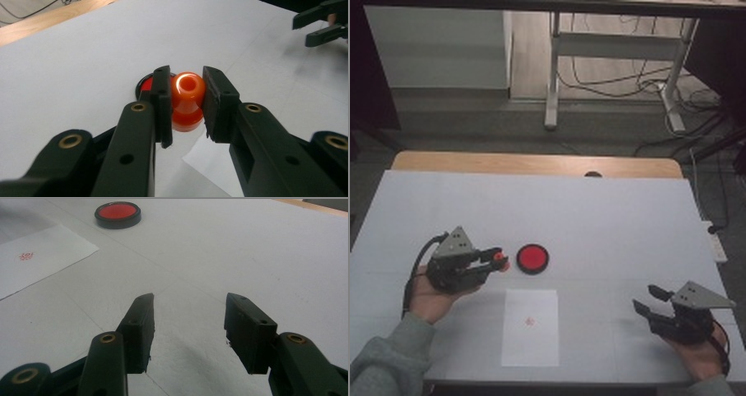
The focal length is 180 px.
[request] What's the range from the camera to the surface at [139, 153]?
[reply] 53 millimetres.
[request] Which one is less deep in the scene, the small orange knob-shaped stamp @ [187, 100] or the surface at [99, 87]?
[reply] Closer: the small orange knob-shaped stamp @ [187, 100]
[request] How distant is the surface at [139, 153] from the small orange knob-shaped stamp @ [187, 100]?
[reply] Around 51 millimetres.
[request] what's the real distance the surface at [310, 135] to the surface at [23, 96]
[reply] Looks like 353 millimetres.
